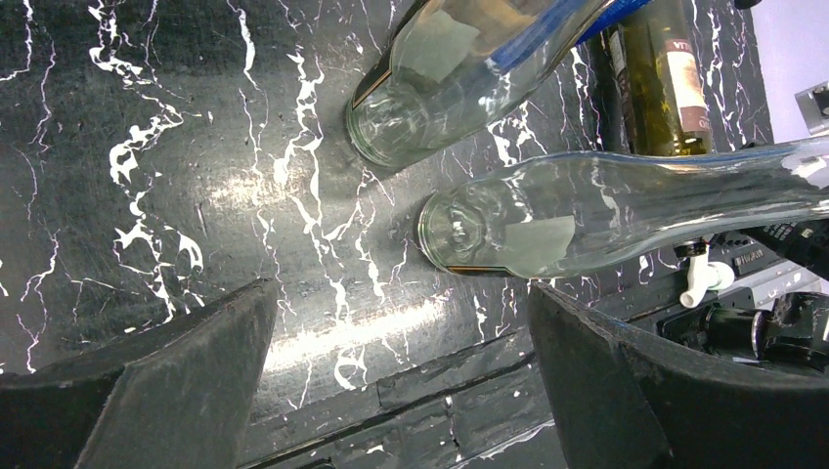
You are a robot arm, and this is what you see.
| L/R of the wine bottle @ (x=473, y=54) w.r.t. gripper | right |
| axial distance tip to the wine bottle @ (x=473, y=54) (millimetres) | 129 |
